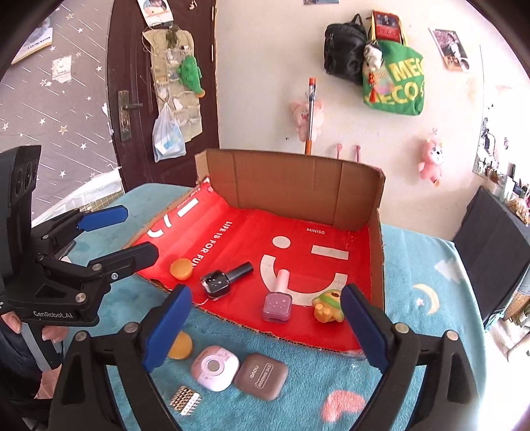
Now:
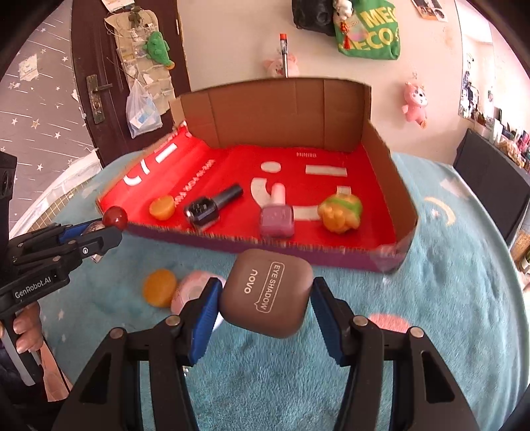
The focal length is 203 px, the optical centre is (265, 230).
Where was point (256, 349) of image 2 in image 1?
[246, 402]
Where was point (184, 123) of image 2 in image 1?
[207, 180]
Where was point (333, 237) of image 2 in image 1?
[320, 325]
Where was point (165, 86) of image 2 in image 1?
[193, 113]
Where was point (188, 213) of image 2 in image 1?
[204, 283]
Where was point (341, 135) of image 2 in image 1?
[350, 216]
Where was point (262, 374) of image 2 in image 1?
[248, 418]
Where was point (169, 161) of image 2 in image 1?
[190, 217]
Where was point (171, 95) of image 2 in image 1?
[198, 124]
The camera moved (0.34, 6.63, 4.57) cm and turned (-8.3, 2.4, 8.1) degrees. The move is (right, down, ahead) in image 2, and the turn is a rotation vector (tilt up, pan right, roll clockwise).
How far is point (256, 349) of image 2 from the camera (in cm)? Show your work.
Match in image 1: (246, 402)
Lens distortion: too large to triangulate
Estimated depth: about 13.3 cm
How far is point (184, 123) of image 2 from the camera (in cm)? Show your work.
Match in image 1: (207, 180)
Lens distortion: too large to triangulate
Estimated depth: about 34.1 cm
